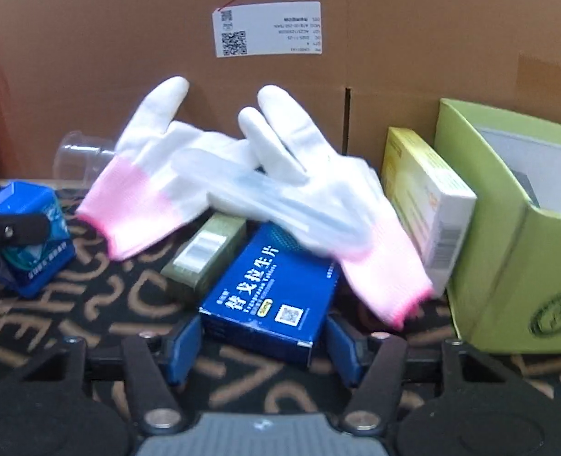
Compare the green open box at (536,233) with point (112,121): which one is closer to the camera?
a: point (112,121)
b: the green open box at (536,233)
b
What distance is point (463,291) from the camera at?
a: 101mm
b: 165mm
b
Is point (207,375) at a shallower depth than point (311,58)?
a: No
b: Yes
b
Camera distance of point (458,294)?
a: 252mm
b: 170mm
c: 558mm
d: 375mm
b
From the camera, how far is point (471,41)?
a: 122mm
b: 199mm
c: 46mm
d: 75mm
b
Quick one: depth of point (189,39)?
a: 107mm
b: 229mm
b
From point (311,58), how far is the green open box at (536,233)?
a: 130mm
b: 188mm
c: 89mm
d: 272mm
b
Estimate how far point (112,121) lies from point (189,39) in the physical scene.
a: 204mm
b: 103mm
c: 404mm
b
